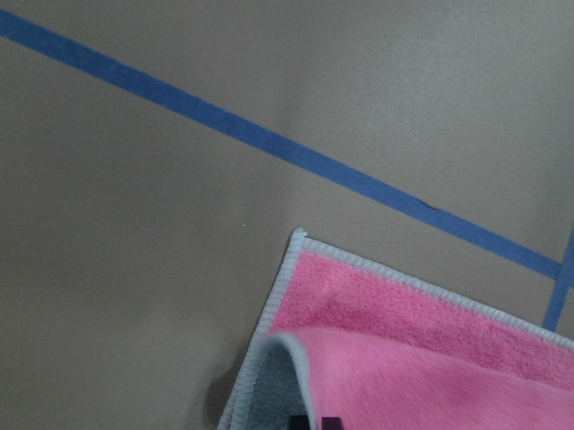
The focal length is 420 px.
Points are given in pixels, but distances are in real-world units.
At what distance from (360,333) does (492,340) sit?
0.253 ft

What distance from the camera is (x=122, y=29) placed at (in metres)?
0.180

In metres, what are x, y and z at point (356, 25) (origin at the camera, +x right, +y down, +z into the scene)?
(0.034, -0.095, 0.206)

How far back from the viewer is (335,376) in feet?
0.610

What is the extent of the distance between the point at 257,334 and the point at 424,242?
0.319 feet

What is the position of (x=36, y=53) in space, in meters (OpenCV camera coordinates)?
(-0.104, -0.068, 0.172)

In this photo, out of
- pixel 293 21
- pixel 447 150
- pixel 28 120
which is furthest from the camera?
pixel 447 150

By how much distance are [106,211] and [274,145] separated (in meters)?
0.081

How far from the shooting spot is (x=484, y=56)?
0.734 feet

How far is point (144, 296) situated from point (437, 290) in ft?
0.473

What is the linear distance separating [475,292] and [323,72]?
0.462ft

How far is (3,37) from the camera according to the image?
169mm

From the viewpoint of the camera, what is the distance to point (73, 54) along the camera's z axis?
0.175m

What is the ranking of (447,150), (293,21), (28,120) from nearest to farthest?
(28,120) → (293,21) → (447,150)

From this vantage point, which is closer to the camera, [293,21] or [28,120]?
[28,120]

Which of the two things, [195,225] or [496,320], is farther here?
[496,320]

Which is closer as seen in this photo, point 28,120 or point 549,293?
point 28,120

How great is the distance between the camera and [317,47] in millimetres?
201

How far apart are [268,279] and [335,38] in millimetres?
122

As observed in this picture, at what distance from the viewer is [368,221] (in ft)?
0.683

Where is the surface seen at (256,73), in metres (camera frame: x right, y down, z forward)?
(-0.014, -0.067, 0.194)

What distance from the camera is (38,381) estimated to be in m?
0.173

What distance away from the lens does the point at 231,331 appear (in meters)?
0.193
